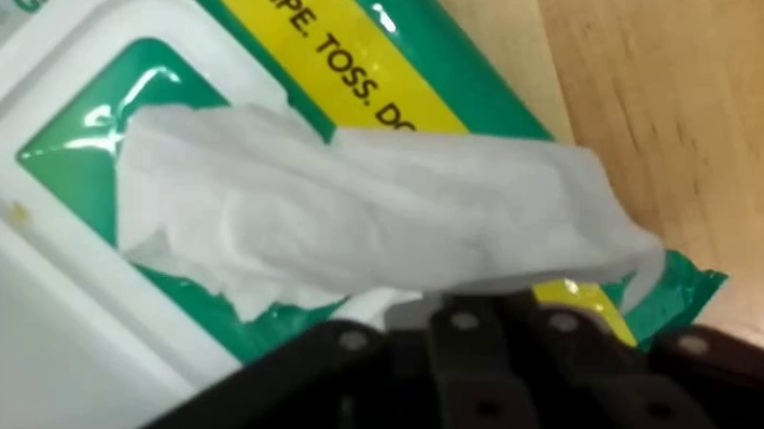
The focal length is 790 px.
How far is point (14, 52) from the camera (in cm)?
16.2
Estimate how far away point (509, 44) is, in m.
0.234
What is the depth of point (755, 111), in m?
0.249
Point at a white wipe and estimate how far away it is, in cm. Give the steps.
Pixel: (295, 221)
Edges: (119, 212), (624, 212)
Apparent size = 624 - 119 = 505 px
Real size ~ 10.0 cm
Distance = focal length * real size / apparent size = 790 * 10.0 / 505 = 15.6 cm
